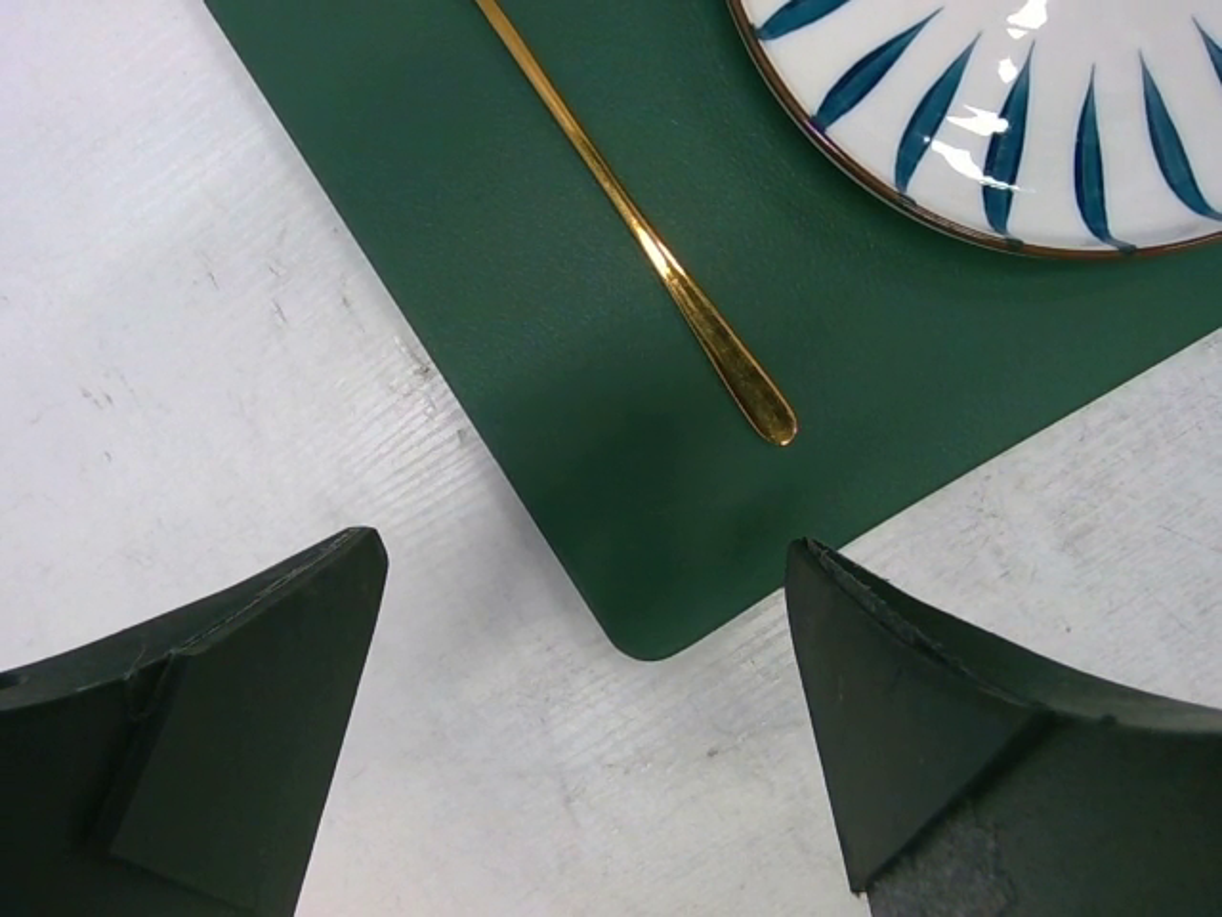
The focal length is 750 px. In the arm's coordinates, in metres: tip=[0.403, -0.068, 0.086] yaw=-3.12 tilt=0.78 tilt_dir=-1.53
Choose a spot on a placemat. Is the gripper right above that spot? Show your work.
Placemat: pixel (923, 352)
Going straight down, the gripper lands at: (598, 501)
Offset right in the picture ≈ 0.091 m
Offset up in the picture ≈ 0.044 m
Picture right, in the arm's axes = (cos(yaw), sin(yaw)) = (cos(-3.12), sin(-3.12)) = (-1.000, -0.022)
Picture up, in the arm's axes = (-sin(yaw), cos(yaw)) = (0.022, -1.000)
Move = offset right × picture right + offset up × picture up = 0.091 × (-1.000, -0.022) + 0.044 × (0.022, -1.000) = (-0.090, -0.046) m
Goal = tip + move = (0.403, -0.068) + (-0.090, -0.046) = (0.313, -0.114) m
Length of the move = √((-0.090)² + (-0.046)²) = 0.101 m
Lined up (within 0.02 m)? 0.101 ≥ 0.02, so no
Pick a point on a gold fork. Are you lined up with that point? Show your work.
Gold fork: pixel (757, 396)
Going straight down, the gripper lands at: (598, 501)
Offset right in the picture ≈ 0.045 m
Offset up in the picture ≈ 0.031 m
Picture right, in the arm's axes = (cos(yaw), sin(yaw)) = (cos(-3.12), sin(-3.12)) = (-1.000, -0.022)
Picture up, in the arm's axes = (-sin(yaw), cos(yaw)) = (0.022, -1.000)
Move = offset right × picture right + offset up × picture up = 0.045 × (-1.000, -0.022) + 0.031 × (0.022, -1.000) = (-0.044, -0.032) m
Goal = tip + move = (0.403, -0.068) + (-0.044, -0.032) = (0.359, -0.100) m
Length of the move = √((-0.044)² + (-0.032)²) = 0.054 m
Lined up (within 0.02 m)? 0.054 ≥ 0.02, so no
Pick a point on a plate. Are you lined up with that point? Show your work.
Plate: pixel (1028, 125)
Going straight down, the gripper lands at: (598, 501)
Offset right in the picture ≈ 0.113 m
Offset up in the picture ≈ 0.104 m
Picture right, in the arm's axes = (cos(yaw), sin(yaw)) = (cos(-3.12), sin(-3.12)) = (-1.000, -0.022)
Picture up, in the arm's axes = (-sin(yaw), cos(yaw)) = (0.022, -1.000)
Move = offset right × picture right + offset up × picture up = 0.113 × (-1.000, -0.022) + 0.104 × (0.022, -1.000) = (-0.111, -0.106) m
Goal = tip + move = (0.403, -0.068) + (-0.111, -0.106) = (0.292, -0.174) m
Length of the move = √((-0.111)² + (-0.106)²) = 0.153 m
Lined up (within 0.02 m)? 0.153 ≥ 0.02, so no
